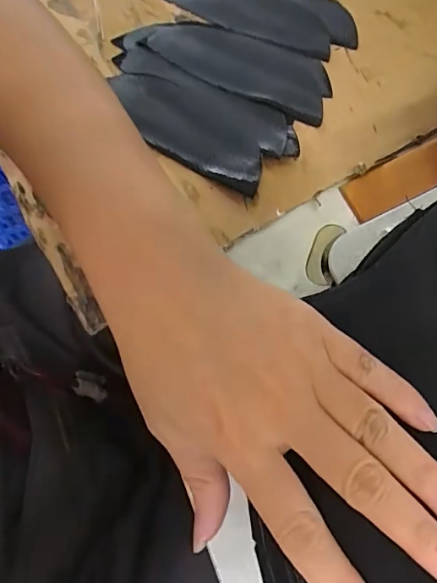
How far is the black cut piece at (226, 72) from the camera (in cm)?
32.2
